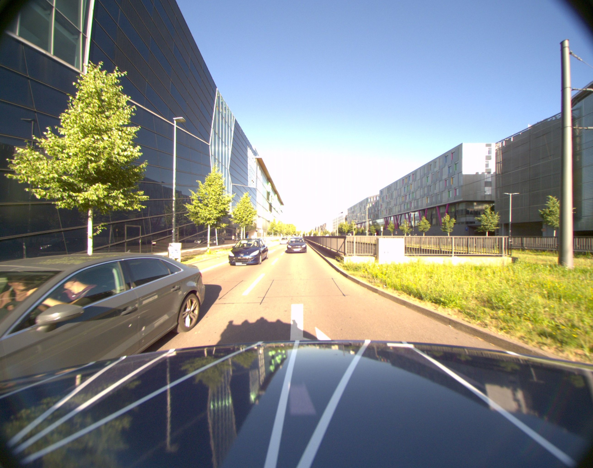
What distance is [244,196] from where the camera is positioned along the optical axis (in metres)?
27.4

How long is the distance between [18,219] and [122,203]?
5.14 meters

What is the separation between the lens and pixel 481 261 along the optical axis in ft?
32.7

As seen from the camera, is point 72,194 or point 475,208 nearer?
point 72,194

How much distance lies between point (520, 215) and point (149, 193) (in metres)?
63.4

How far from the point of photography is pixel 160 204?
17.6 meters

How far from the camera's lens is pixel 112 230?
519 inches

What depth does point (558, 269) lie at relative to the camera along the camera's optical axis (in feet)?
26.8

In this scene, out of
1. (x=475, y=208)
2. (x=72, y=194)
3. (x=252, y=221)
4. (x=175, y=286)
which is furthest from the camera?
(x=475, y=208)

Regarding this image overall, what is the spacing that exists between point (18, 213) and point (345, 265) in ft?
46.4

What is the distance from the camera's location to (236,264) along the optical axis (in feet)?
34.9

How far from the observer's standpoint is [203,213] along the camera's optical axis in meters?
16.5

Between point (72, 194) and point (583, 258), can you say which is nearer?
point (72, 194)

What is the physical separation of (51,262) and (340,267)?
13681 millimetres

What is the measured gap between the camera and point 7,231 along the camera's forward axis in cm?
841

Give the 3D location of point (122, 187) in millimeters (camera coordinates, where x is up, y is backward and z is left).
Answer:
(1881, -8087, 6804)

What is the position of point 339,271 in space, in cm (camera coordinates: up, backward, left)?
(-146, -868, -175)

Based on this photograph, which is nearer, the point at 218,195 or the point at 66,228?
the point at 66,228

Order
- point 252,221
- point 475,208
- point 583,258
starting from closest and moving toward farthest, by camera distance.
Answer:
1. point 583,258
2. point 252,221
3. point 475,208

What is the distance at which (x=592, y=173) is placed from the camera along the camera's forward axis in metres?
31.9

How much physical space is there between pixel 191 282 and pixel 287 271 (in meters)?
6.37

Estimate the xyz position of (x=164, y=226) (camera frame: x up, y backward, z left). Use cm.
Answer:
(84, -1823, 1162)

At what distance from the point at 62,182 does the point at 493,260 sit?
55.5ft
